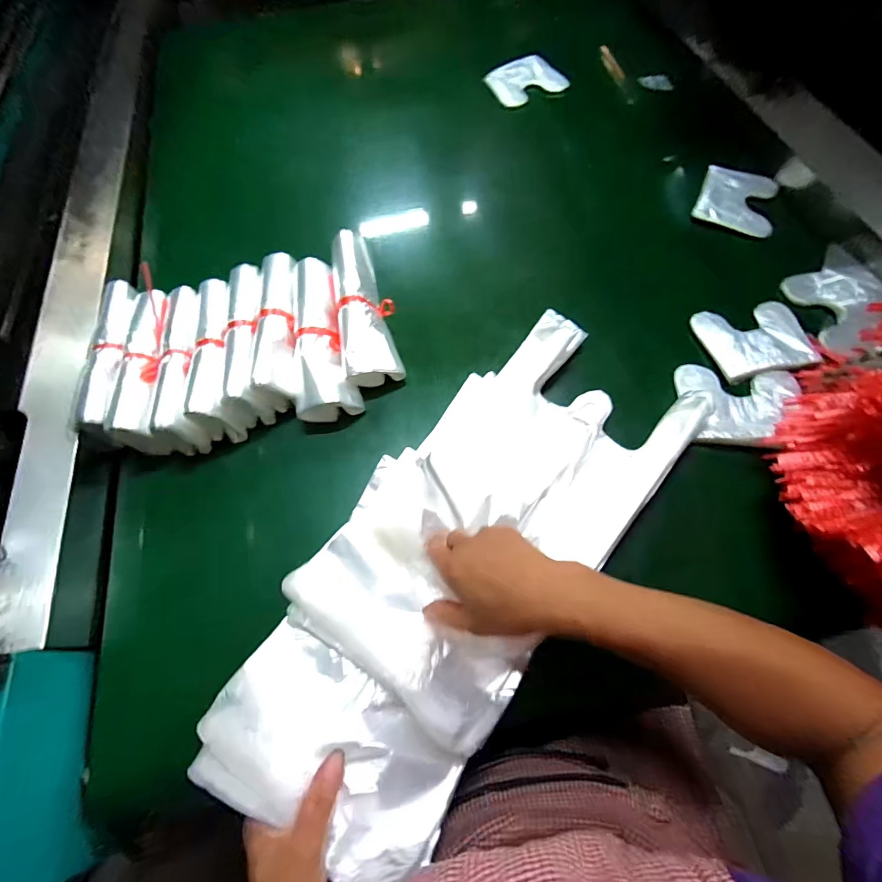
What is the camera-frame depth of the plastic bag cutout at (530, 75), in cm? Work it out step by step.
Edge pixels: (492, 94), (559, 72)
Physical size across the line of sight ≈ 12.8 cm
Size in pixels = √((559 - 492)² + (94 - 72)²) = 71 px
Focal length ≈ 420 px
Distance from the camera = focal length · physical size / size in pixels = 420 · 12.8 / 71 = 75.7 cm
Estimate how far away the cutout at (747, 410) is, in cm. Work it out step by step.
Edge pixels: (673, 381), (798, 390)
Physical size across the line of sight ≈ 14.1 cm
Size in pixels = √((798 - 673)² + (390 - 381)²) = 125 px
Distance from the camera = focal length · physical size / size in pixels = 420 · 14.1 / 125 = 47.4 cm
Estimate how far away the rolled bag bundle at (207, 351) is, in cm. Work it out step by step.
Edge pixels: (218, 279), (213, 440)
Physical size across the line of sight ≈ 19.4 cm
Size in pixels = √((218 - 213)² + (440 - 279)²) = 161 px
Distance from the camera = focal length · physical size / size in pixels = 420 · 19.4 / 161 = 50.6 cm
